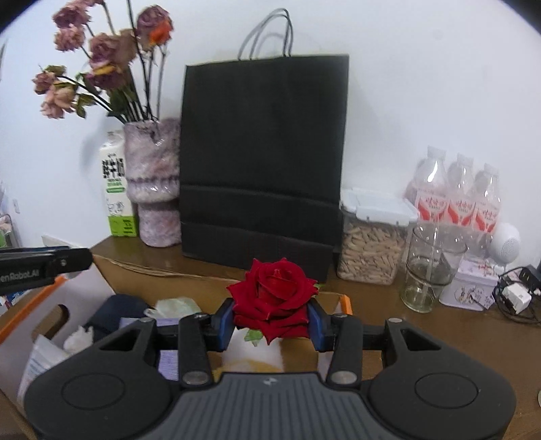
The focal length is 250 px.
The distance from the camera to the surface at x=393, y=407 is 4.2 centimetres.
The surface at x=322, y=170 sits 31.2 centimetres from the camera.
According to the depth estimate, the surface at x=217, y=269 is 41.0 centimetres from the camera.
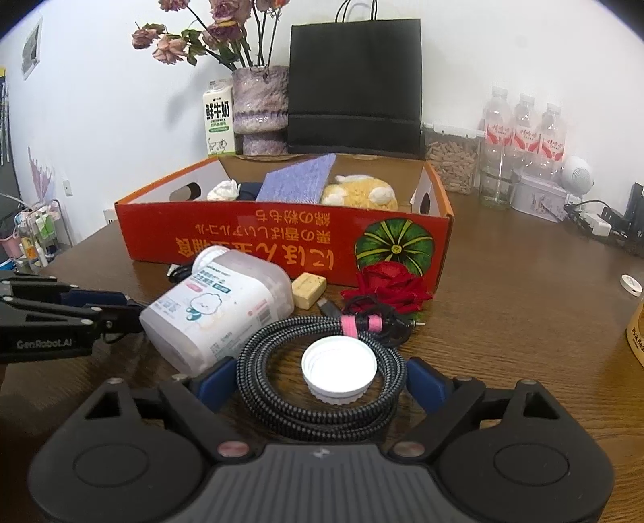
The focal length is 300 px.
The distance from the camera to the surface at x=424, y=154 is 48.0 centimetres.
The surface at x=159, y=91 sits 66.7 centimetres from the camera.
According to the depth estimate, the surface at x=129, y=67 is 63.6 centimetres from the camera.
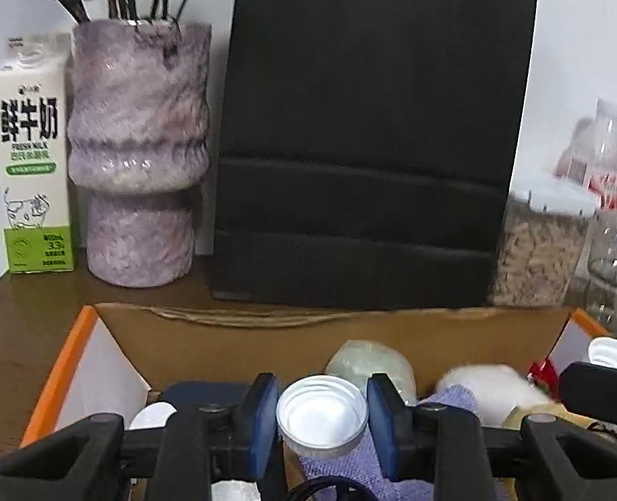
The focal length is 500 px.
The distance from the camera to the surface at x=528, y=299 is 47.8 centimetres.
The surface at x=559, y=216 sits 44.1 centimetres from the camera.
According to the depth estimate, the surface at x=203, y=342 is 29.5 centimetres from the camera.
